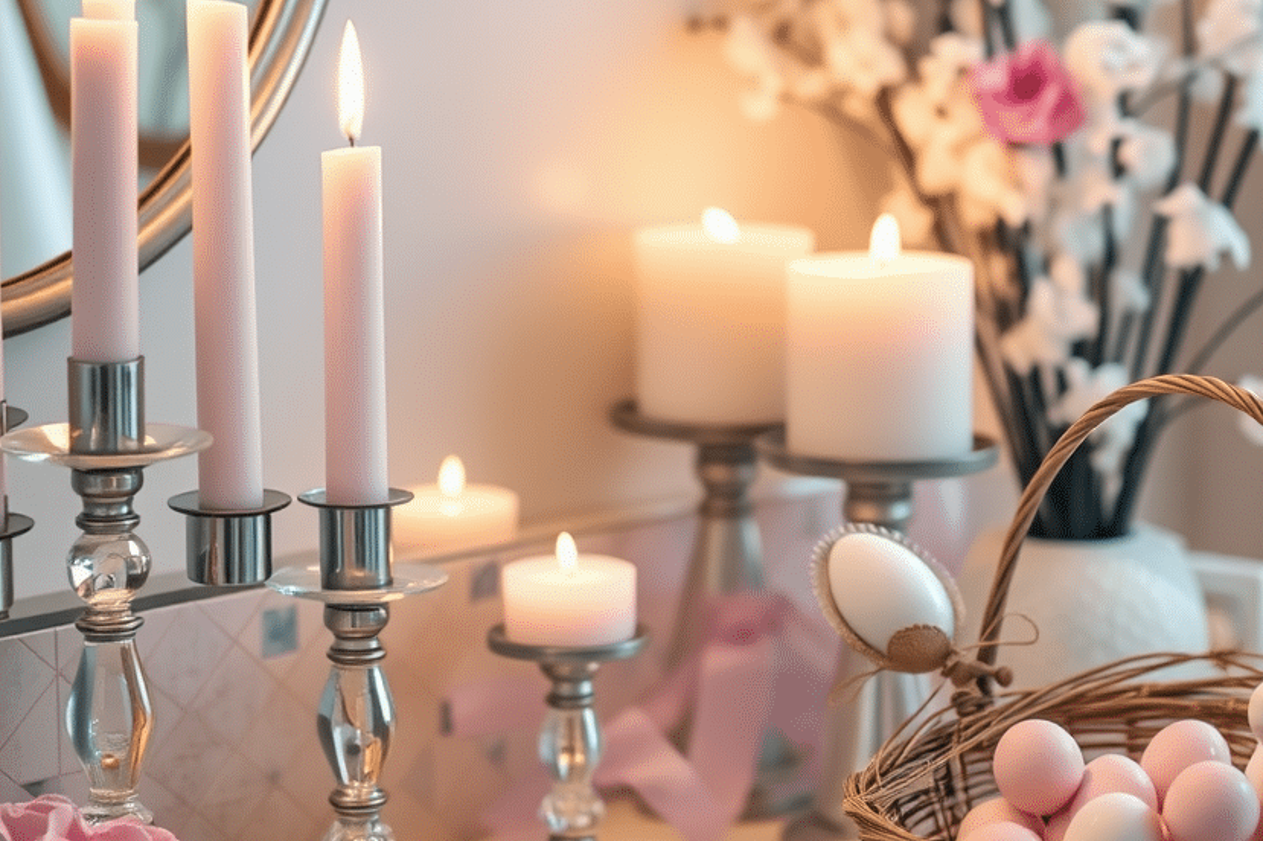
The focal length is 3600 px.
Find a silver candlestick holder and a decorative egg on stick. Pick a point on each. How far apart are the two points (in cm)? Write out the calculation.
Silver candlestick holder: pixel (110, 629), depth ≈ 137.6 cm
Decorative egg on stick: pixel (887, 599), depth ≈ 144.0 cm
Offset in the image plane ≈ 30.0 cm
Depth offset = 144.0 - 137.6 = 6.4 cm
Total distance = sqrt(offset in the image plane^2 + depth offset^2) = sqrt(30.0^2 + 6.4^2) = 30.7 cm
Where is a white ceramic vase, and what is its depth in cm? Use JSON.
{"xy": [1087, 601], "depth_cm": 169.0}
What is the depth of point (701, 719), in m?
1.646
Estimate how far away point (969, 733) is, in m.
1.473
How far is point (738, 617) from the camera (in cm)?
167.0
